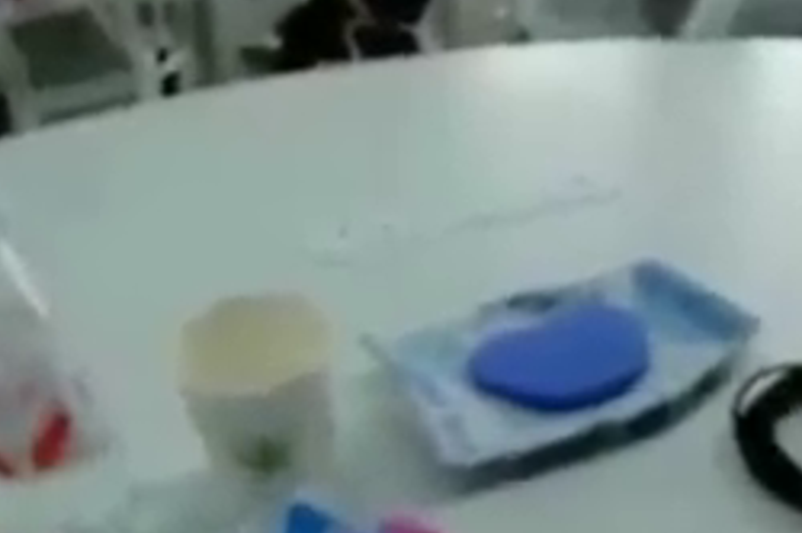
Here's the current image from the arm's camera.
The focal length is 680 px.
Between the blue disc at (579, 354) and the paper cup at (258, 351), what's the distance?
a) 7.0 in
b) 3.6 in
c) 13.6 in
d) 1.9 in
a
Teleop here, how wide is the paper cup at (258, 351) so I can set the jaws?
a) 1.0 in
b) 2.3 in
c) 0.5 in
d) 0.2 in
b
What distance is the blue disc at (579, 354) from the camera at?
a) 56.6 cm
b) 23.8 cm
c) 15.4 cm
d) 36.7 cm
d
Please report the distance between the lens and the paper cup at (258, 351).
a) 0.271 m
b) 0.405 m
a
